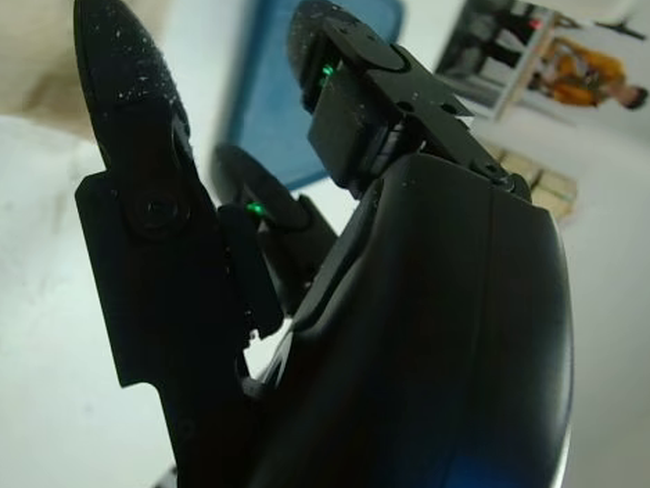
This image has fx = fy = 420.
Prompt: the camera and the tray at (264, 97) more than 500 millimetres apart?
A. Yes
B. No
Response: B.

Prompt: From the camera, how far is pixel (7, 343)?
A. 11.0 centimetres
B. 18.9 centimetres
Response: B.

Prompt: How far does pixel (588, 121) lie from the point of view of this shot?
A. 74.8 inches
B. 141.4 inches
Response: B.

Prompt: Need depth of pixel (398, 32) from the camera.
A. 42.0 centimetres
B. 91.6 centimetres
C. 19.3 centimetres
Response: A.

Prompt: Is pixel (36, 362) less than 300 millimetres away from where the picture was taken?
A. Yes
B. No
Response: A.

